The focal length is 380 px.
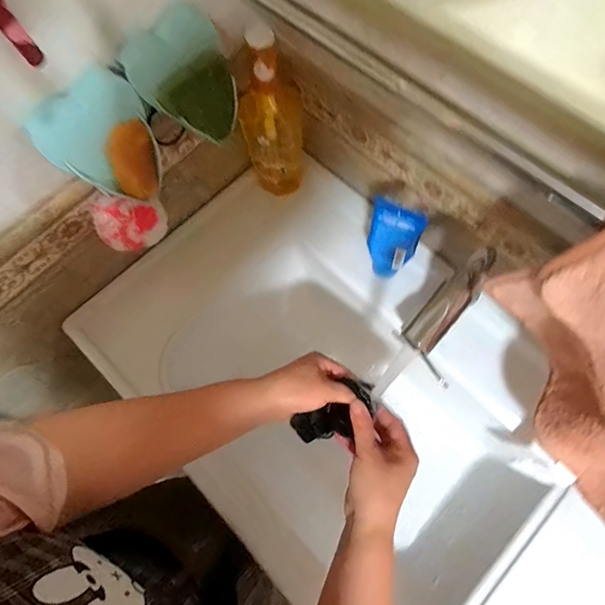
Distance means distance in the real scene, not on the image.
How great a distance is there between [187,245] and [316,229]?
0.219 metres

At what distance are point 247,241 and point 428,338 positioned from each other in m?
0.423

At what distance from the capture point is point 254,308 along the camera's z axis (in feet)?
2.229

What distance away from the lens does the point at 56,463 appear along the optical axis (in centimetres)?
30.4

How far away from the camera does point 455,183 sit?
0.442 meters

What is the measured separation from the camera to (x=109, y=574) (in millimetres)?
263

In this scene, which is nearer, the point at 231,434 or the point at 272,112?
the point at 231,434

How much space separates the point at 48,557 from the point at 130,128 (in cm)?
37.1

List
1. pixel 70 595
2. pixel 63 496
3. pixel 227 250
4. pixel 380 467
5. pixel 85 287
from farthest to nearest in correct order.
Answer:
pixel 227 250, pixel 85 287, pixel 380 467, pixel 63 496, pixel 70 595

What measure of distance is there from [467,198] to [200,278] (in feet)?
1.436

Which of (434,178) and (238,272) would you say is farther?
(238,272)

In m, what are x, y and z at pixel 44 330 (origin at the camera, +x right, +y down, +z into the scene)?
(-0.385, 0.042, 0.570)

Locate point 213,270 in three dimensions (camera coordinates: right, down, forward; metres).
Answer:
(-0.155, -0.055, 0.667)

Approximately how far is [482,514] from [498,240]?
39.0 centimetres

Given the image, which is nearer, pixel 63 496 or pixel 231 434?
pixel 63 496

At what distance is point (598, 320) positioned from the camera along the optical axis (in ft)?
0.903

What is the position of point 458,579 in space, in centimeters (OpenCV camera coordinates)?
(20.1, 35.8, 49.3)

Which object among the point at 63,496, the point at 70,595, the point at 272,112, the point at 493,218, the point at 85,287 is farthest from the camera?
the point at 85,287

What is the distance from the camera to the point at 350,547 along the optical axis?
13.41 inches

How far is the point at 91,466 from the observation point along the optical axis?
1.061ft

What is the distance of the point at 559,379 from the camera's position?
0.409 metres

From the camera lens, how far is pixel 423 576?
1.731ft

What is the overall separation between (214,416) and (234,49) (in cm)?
43.7
